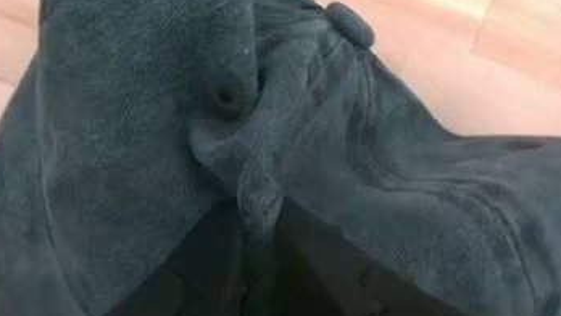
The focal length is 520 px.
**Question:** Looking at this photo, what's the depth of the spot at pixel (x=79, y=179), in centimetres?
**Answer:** 10.0 centimetres.

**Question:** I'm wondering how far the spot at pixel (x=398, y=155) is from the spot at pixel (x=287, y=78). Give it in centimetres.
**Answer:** I'd say 3.6 centimetres.

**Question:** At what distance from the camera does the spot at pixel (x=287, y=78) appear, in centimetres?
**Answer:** Around 10.9 centimetres.

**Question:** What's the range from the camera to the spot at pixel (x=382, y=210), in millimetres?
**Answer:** 111 millimetres, roughly.

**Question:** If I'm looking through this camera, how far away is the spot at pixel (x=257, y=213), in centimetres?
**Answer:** That's 9.8 centimetres.

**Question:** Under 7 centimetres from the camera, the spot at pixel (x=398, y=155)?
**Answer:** no

